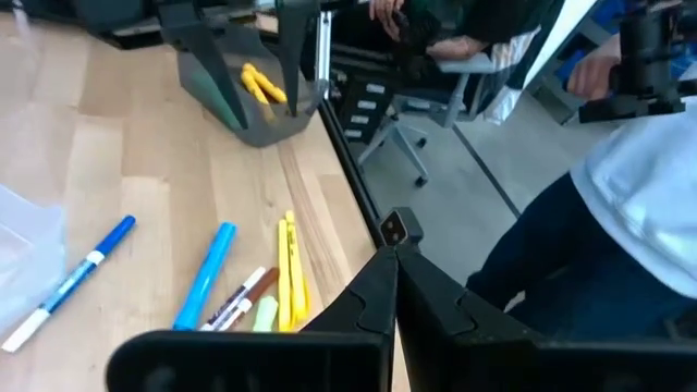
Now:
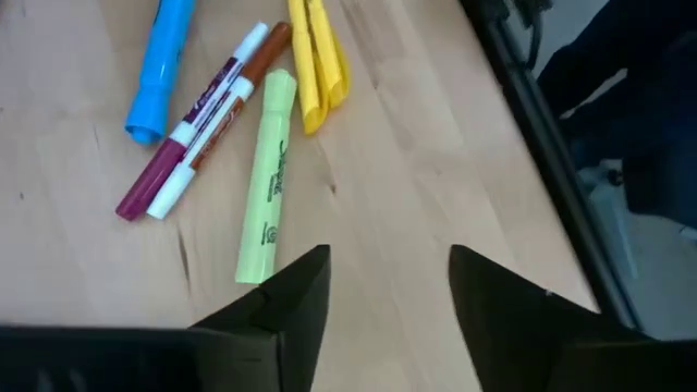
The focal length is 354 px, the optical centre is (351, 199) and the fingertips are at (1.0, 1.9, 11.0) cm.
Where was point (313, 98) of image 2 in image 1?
[287, 314]
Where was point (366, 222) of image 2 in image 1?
out of view
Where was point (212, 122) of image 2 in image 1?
[224, 325]
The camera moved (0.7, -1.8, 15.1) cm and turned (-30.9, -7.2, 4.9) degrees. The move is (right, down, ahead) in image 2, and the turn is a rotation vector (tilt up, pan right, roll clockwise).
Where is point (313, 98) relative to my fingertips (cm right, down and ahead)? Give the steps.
Same point in image 1: (287, 314)
Lens distortion: small
Without the rotation = (287, 314) rotated by (30.9, 7.2, -4.9) degrees = (336, 121)
Parallax in x = 336 - 313 = 23 px
Pixels from centre = 336 - 351 = -15 px
Depth = (focal length * move right - pixels from centre * move ahead) / parallax = (354 * 0.7 - (-15) * 15.1) / 23 = (247.8 - (-226.5)) / 23 = 474.3 / 23 = 20.6 cm
Right of the camera = (x - centre x) * depth / focal length = (313 - 351) * 20.6 / 354 = -2.2 cm
Down from the camera = (y - centre y) * depth / focal length = (98 - 199) * 20.6 / 354 = -5.9 cm
Offset = (right, down, depth) - fingertips = (-2.2, -5.9, 20.6) - (1.0, 1.9, 11.0) = (-3.2, -7.8, 9.6) cm
Is that point where the fingertips would close? no
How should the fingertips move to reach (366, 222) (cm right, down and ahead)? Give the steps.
Same point in image 1: out of view, so can't triangulate
Depth ~ 21.4 cm
Right of the camera = (x - centre x) * depth / focal length = (366 - 351) * 21.4 / 354 = 0.9 cm
Down from the camera = (y - centre y) * depth / focal length = (222 - 199) * 21.4 / 354 = 1.4 cm
Offset = (right, down, depth) - fingertips = (0.9, 1.4, 21.4) - (1.0, 1.9, 11.0) = (-0.1, -0.5, 10.4) cm
Is that point where the fingertips would close? no
